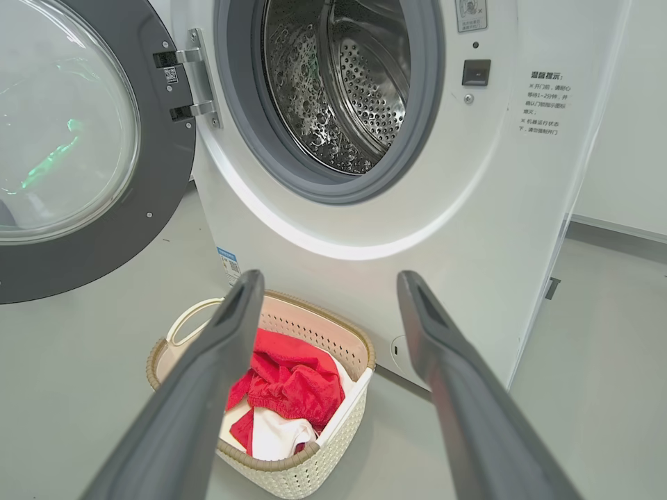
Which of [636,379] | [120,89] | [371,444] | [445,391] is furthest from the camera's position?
[636,379]

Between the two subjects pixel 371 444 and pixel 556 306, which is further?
pixel 556 306

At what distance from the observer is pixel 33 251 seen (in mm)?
392

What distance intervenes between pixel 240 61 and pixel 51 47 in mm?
220

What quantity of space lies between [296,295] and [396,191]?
0.883 ft

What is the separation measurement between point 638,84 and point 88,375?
3.835 feet

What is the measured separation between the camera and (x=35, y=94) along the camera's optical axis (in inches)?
13.32

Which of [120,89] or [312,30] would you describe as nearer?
[120,89]

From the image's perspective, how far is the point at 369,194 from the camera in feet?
1.386

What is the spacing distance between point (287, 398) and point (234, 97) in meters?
0.420

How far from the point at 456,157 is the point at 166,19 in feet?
1.424

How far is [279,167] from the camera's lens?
50.2cm

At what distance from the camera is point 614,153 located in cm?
73.8

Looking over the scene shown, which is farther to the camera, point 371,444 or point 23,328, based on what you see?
point 23,328

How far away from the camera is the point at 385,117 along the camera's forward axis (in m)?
0.754

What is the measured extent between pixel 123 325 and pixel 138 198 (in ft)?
1.324

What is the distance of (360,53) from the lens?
0.730m

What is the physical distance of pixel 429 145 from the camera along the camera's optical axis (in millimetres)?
361

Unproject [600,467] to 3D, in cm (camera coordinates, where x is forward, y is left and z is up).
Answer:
(43.5, -35.3, -28.7)

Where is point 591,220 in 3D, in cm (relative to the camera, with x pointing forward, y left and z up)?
(82.4, -59.9, 6.8)

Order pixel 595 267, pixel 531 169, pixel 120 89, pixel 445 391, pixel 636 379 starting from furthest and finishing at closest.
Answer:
1. pixel 595 267
2. pixel 636 379
3. pixel 120 89
4. pixel 531 169
5. pixel 445 391

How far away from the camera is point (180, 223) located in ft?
3.723

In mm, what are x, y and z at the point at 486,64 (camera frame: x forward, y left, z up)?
(299, -126, 153)
